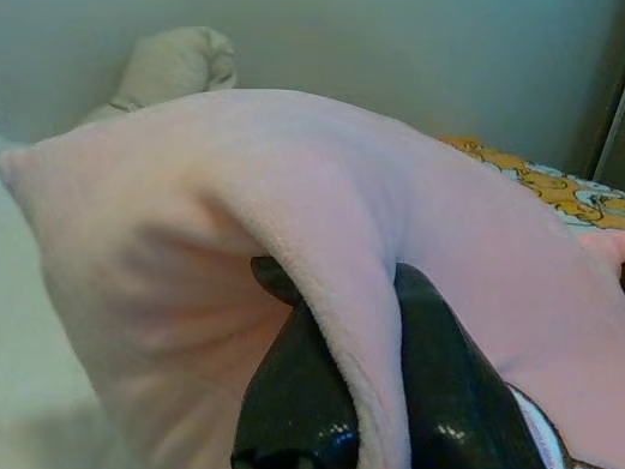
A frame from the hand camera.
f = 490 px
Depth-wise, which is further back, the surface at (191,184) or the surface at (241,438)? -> surface at (191,184)
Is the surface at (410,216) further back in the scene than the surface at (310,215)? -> Yep.
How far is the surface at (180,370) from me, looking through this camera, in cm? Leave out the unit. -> 12.8
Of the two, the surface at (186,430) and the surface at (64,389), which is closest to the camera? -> surface at (186,430)
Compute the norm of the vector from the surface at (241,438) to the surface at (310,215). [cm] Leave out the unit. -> 3.2
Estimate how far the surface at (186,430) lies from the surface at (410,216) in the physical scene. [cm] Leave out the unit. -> 8.4
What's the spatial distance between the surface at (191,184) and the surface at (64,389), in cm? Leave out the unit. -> 44.7
